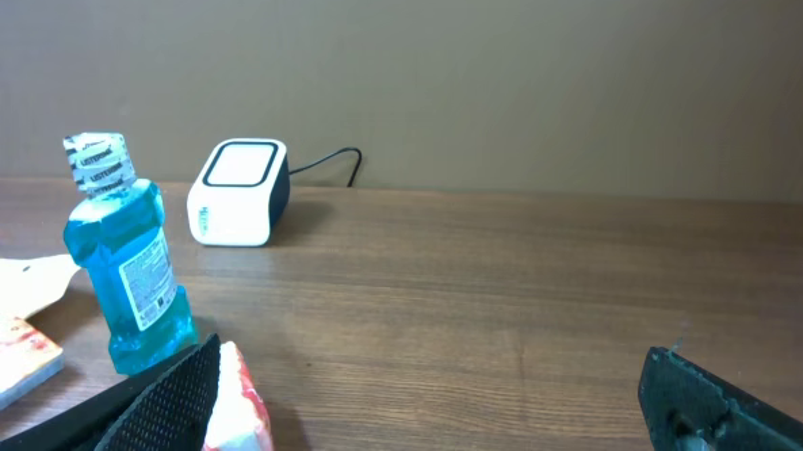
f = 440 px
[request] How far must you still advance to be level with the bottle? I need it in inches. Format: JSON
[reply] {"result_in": 6.6}
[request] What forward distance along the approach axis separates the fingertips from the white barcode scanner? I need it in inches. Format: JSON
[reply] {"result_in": 14.2}
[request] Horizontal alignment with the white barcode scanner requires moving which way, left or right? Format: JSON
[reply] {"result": "left"}
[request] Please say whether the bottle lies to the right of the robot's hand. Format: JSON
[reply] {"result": false}
